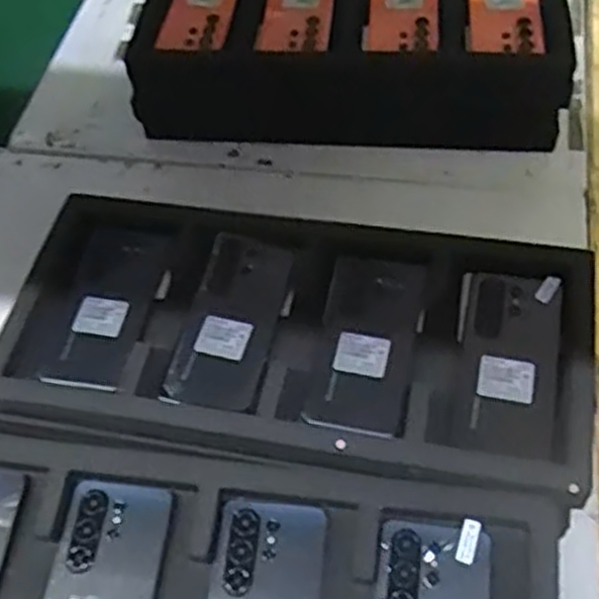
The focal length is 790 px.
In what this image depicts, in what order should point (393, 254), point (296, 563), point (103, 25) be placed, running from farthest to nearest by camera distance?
point (103, 25), point (393, 254), point (296, 563)

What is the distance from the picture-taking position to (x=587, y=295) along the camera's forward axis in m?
0.655

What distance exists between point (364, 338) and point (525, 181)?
1.165 ft

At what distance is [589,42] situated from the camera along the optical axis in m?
1.010

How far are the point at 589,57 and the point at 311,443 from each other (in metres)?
0.675

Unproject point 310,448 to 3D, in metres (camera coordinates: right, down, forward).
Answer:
(0.008, 0.112, 0.592)

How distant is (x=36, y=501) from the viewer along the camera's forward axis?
1.910 ft

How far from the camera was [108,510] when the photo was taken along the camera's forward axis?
578 mm

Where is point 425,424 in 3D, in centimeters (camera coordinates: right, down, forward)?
(9.6, 9.5, 60.1)

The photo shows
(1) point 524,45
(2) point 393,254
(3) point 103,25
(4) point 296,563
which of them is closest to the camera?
(4) point 296,563

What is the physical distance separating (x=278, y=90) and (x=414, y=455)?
0.478 metres

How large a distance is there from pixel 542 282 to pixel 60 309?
41.6cm

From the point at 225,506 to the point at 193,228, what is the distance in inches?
10.77

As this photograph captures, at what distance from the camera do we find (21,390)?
2.105ft

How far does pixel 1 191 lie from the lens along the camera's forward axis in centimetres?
92.2

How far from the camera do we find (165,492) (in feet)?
1.906

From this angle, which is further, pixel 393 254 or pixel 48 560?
pixel 393 254

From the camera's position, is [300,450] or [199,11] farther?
[199,11]

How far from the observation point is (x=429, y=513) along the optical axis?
0.557 meters

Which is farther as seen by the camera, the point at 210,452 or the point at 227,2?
the point at 227,2

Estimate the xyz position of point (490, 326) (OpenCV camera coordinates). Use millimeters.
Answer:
(157, 22, 650)

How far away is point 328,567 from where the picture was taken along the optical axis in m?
0.546

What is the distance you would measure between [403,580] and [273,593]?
9.0 cm
